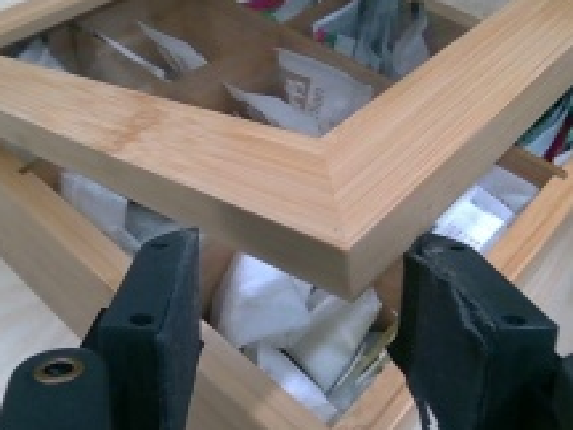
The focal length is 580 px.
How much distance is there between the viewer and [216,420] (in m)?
0.169

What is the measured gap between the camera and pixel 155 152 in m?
0.114

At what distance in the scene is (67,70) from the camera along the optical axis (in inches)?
10.51

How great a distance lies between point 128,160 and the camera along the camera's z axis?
0.374ft

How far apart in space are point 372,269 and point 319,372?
9.3 centimetres

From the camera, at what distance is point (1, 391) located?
0.219 meters

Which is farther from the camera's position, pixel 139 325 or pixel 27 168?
pixel 27 168

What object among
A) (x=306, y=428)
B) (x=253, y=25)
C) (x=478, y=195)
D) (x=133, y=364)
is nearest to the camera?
(x=133, y=364)

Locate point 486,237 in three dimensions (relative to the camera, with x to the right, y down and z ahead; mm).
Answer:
(78, 9, 229)

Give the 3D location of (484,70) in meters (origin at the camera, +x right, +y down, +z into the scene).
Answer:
(0.041, -0.030, 0.126)

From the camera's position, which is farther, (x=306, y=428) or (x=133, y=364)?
(x=306, y=428)

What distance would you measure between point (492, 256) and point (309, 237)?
0.121 m

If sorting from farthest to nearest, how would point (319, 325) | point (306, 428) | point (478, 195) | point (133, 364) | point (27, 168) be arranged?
point (478, 195), point (27, 168), point (319, 325), point (306, 428), point (133, 364)

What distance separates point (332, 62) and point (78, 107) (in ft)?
0.459

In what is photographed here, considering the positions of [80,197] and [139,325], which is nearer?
[139,325]

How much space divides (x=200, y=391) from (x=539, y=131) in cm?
17.1

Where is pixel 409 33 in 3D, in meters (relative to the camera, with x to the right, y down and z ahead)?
(0.058, -0.086, 0.284)

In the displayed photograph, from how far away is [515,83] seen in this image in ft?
0.383

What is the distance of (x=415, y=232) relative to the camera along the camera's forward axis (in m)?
0.096

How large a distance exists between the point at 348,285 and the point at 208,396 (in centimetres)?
9.2

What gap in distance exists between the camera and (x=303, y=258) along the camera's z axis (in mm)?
90

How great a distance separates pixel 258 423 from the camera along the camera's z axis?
146mm

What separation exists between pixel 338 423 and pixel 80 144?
0.094m
